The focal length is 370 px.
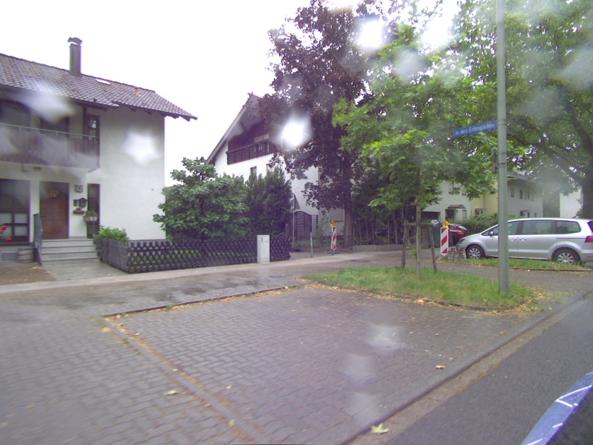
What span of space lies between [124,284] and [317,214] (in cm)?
1549

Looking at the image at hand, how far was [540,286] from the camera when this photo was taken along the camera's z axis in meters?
8.85

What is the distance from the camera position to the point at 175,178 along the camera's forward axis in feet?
44.5

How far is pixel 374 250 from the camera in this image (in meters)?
18.4

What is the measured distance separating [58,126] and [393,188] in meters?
12.5

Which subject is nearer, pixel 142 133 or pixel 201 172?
pixel 201 172

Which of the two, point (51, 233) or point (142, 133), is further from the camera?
point (142, 133)

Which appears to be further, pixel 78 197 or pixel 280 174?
pixel 280 174

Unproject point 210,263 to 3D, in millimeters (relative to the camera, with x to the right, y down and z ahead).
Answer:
(-2843, 1291, 12020)

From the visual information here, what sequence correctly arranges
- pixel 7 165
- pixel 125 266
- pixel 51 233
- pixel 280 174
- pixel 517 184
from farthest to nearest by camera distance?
pixel 517 184, pixel 280 174, pixel 51 233, pixel 7 165, pixel 125 266

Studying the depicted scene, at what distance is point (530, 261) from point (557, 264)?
70cm

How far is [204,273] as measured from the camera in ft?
33.6

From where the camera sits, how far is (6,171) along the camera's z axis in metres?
12.1

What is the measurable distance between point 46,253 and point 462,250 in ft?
47.8

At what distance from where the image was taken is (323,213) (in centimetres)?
2298

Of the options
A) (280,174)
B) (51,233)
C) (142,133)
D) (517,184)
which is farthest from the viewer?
(517,184)

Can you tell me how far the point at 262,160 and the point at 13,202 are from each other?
1663cm

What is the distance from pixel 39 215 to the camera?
42.1 ft

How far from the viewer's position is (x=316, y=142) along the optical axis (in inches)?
715

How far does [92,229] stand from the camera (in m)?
14.0

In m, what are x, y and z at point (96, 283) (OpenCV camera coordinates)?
(-4.67, 1.37, 8.30)

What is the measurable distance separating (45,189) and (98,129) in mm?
3048

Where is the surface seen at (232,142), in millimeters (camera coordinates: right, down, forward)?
(-5386, -6429, 30329)
